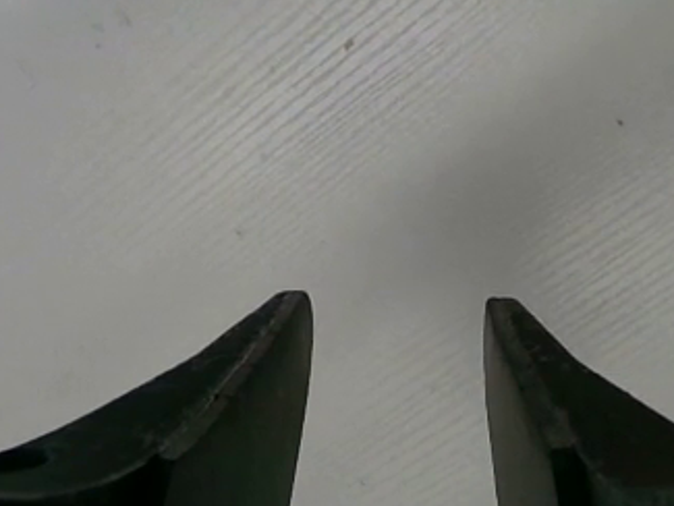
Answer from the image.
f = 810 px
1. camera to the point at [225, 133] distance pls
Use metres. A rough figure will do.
0.28 m
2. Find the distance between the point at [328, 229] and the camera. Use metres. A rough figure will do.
0.28 m
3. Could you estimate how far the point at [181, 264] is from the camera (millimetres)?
291 mm
